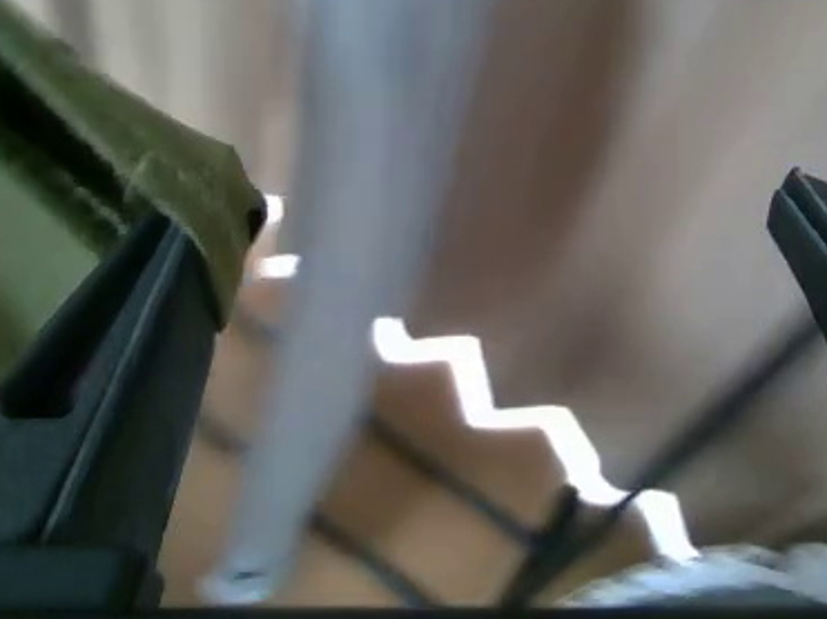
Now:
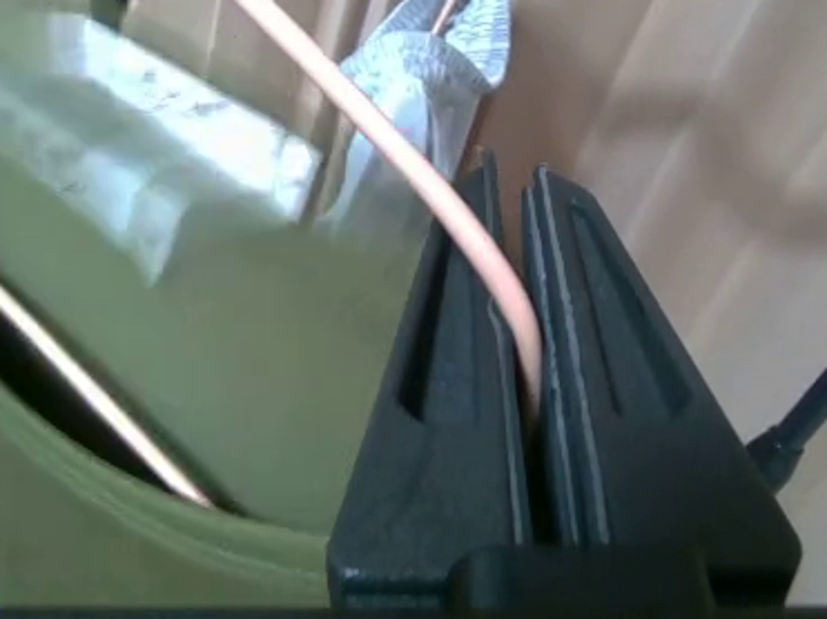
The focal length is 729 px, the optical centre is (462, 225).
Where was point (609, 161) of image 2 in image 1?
out of view
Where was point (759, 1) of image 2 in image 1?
out of view
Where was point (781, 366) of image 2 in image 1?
out of view
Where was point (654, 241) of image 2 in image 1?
out of view
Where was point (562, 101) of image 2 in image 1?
out of view
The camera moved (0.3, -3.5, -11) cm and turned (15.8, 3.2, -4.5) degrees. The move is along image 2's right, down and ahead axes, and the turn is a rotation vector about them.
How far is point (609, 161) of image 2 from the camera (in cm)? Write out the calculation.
Same point in image 1: out of view, so can't triangulate
Depth by eye ~ 73.1 cm
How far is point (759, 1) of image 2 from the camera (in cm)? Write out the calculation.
Same point in image 1: out of view, so can't triangulate
Depth by eye ~ 60.9 cm
